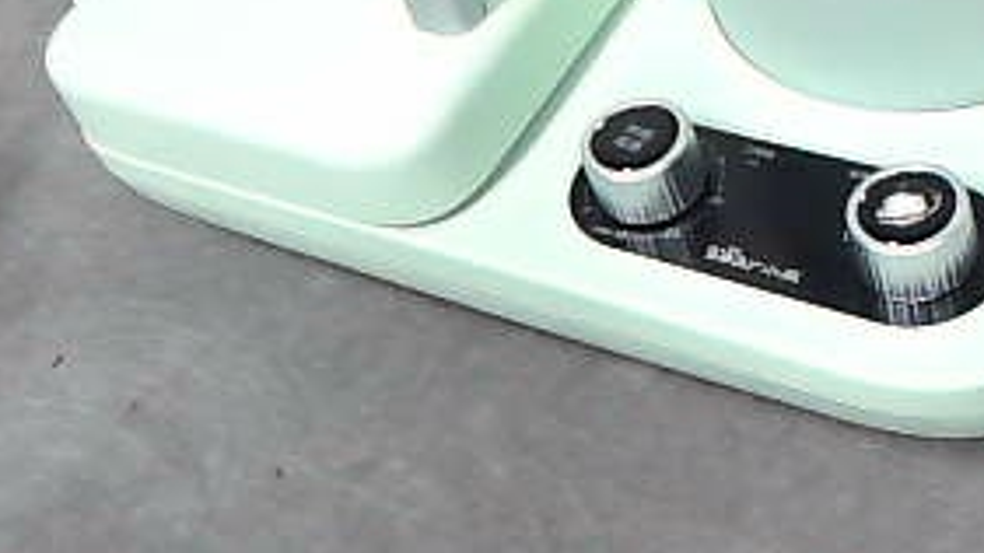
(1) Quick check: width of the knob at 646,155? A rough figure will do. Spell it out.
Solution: Three centimetres.
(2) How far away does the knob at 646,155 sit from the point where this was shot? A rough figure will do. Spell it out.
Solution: Forty-four centimetres.
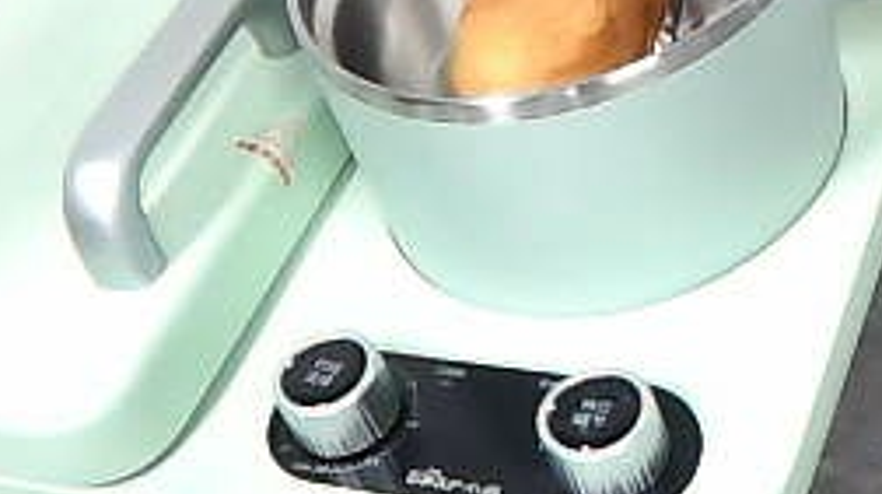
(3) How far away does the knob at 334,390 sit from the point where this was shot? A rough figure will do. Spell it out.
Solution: Forty-five centimetres.
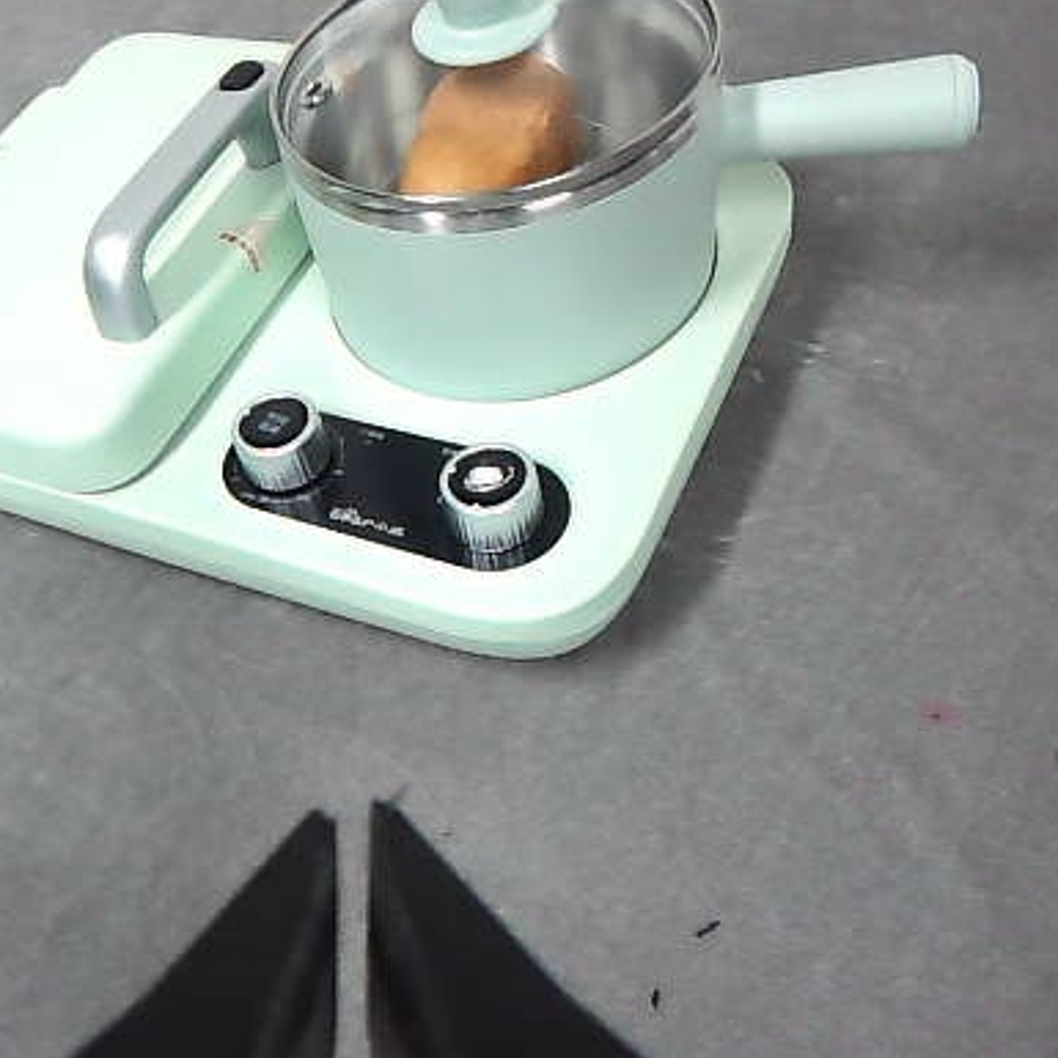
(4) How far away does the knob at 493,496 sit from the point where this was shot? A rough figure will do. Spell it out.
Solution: Forty-one centimetres.
